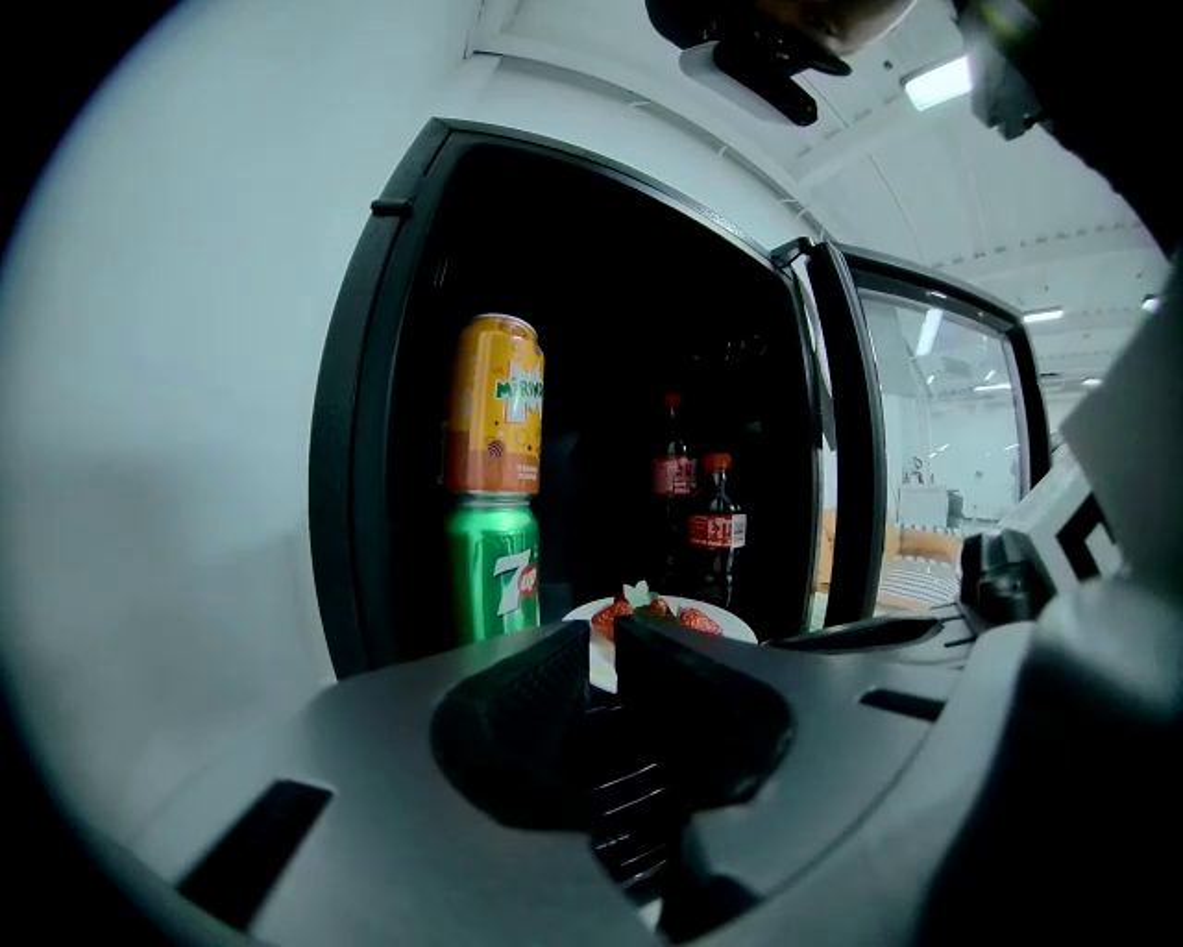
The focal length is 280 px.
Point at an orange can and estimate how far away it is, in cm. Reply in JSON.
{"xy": [494, 415], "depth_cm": 14.2}
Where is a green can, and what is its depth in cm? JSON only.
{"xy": [490, 531], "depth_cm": 14.3}
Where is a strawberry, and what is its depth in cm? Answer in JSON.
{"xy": [605, 616], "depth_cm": 20.0}
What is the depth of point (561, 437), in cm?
33.2
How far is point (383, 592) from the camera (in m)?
0.093
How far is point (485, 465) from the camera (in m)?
0.140
